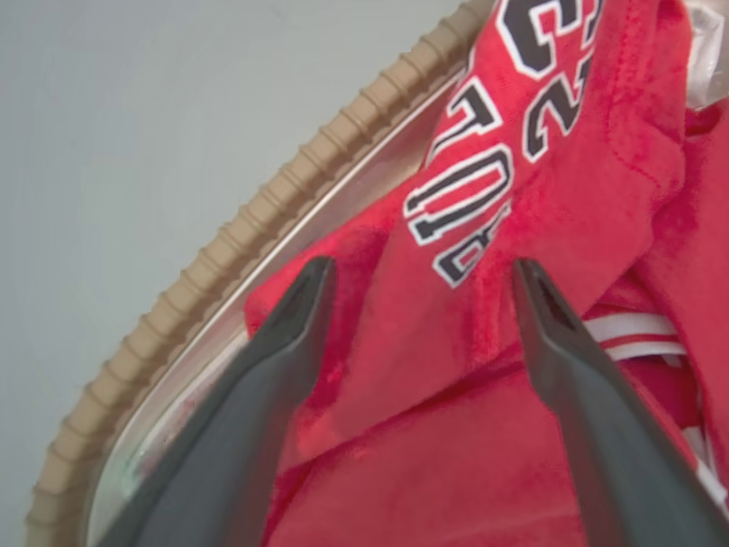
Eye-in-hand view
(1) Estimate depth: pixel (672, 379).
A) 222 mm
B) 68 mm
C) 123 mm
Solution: C)
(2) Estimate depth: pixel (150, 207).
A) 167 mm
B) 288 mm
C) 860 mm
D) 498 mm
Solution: B)
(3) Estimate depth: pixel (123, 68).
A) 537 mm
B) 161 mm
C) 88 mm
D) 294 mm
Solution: D)
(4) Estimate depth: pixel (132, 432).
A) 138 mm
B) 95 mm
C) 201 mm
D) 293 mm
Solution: A)
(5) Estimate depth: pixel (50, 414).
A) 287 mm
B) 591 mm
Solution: A)
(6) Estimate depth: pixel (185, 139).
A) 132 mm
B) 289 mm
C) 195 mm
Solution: B)
